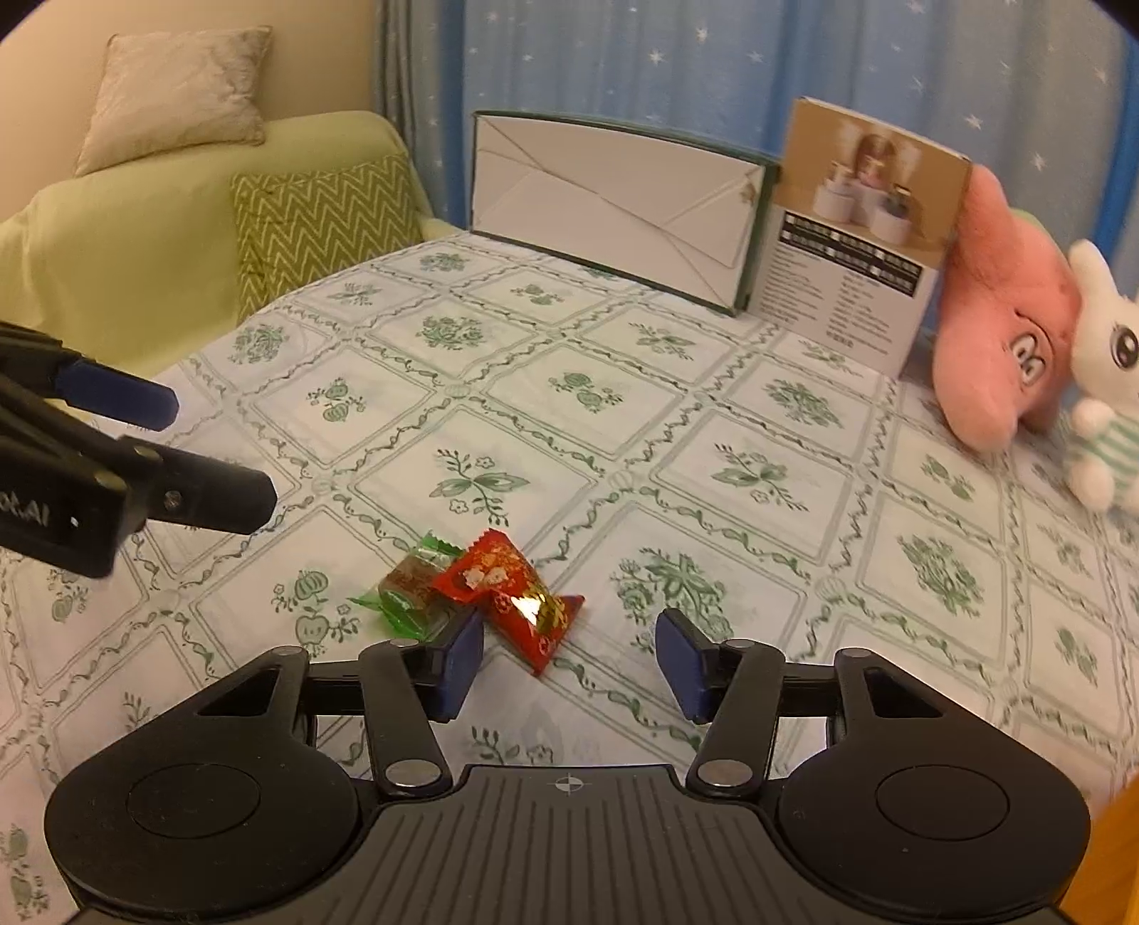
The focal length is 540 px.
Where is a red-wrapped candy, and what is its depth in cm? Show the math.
Position in the image: (492, 573)
Edge pixels: (463, 554), (561, 637)
Span in the image = √((561 - 463)² + (637 - 554)²) = 128 px
Real span ≈ 4.4 cm
Depth = focal length × real span / span in the image = 540 × 4.4 / 128 = 18.6 cm
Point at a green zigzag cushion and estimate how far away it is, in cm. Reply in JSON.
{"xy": [318, 223], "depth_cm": 90.5}
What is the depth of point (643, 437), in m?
0.259
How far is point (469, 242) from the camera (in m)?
0.461
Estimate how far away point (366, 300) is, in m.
0.353
